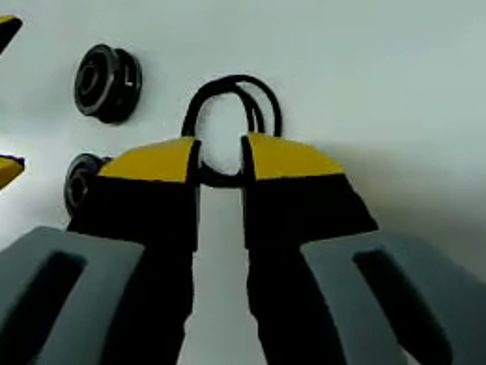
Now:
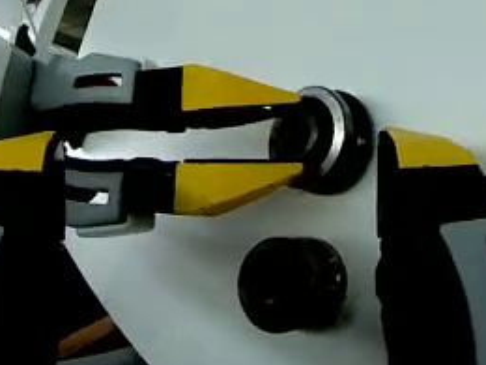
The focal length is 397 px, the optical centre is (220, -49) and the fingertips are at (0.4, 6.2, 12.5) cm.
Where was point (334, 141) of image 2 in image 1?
[107, 81]
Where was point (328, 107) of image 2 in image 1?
[106, 57]
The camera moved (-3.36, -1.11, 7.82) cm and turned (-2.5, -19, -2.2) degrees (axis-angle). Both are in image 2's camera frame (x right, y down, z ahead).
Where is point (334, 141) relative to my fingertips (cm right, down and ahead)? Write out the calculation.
Same point in image 1: (107, 81)
Lens distortion: too large to triangulate
Depth ≈ 12.2 cm
Right of the camera ≈ 3.9 cm
Down from the camera ≈ 6.6 cm
Offset = (right, down, depth) − fingertips = (3.9, 6.6, 12.2) − (0.4, 6.2, 12.5) = (3.5, 0.4, -0.3) cm
Between the fingers? maybe
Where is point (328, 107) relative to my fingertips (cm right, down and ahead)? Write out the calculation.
Same point in image 1: (106, 57)
Lens distortion: too large to triangulate
Depth ≈ 13.2 cm
Right of the camera ≈ 3.9 cm
Down from the camera ≈ 5.7 cm
Offset = (right, down, depth) − fingertips = (3.9, 5.7, 13.2) − (0.4, 6.2, 12.5) = (3.5, -0.5, 0.7) cm
Between the fingers? maybe
